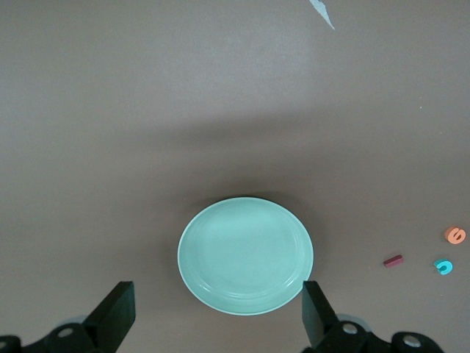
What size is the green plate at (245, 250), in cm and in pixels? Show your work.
Actual size ≈ 19.5 cm
Edge pixels: (178, 256), (313, 256)
Apparent size = 313 − 178 = 135 px
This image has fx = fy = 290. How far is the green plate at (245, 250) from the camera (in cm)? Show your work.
Depth = focal length × actual size / apparent size = 290 × 19.5 / 135 = 41.9 cm
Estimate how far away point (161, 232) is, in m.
0.430
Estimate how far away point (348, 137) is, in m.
0.386
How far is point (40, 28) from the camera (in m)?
0.348
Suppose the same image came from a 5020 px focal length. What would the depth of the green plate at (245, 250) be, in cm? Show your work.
Depth = focal length × actual size / apparent size = 5020 × 19.5 / 135 = 725.1 cm
